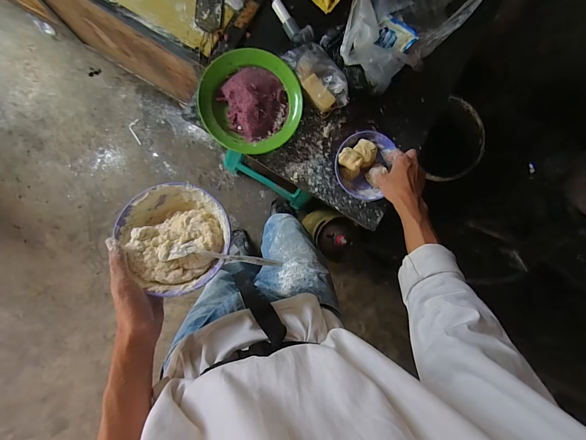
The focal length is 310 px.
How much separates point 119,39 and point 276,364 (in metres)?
1.01

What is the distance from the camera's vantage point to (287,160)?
690 mm

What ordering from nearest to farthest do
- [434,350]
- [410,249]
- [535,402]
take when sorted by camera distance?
[535,402], [434,350], [410,249]

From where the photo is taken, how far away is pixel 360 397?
0.29m

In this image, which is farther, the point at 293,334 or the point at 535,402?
the point at 293,334

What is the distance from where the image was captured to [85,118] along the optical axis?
4.297 feet

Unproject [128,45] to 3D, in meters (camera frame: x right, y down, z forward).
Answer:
(-0.485, -0.515, 0.908)

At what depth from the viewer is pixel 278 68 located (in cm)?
65.1

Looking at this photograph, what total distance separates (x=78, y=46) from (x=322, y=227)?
130.0cm

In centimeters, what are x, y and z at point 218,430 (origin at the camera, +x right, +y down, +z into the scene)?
(-7.0, 19.8, 29.0)

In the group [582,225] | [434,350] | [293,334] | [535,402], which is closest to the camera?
[535,402]

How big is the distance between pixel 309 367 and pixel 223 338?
0.15m

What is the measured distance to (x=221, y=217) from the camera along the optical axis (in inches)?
16.51

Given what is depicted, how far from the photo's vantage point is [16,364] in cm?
129.5

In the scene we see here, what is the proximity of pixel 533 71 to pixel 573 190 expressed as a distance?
19.77 inches

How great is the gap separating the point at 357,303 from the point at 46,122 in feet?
5.21

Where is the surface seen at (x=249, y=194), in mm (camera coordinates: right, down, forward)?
(-202, -116, 1411)

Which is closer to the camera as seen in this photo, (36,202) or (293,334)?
(293,334)

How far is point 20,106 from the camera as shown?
1.28 metres

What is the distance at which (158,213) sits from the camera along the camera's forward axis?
44.4 centimetres

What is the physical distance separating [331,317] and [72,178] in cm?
133.9

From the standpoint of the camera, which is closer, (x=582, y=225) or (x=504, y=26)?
(x=582, y=225)

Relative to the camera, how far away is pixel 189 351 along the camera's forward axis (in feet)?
1.43
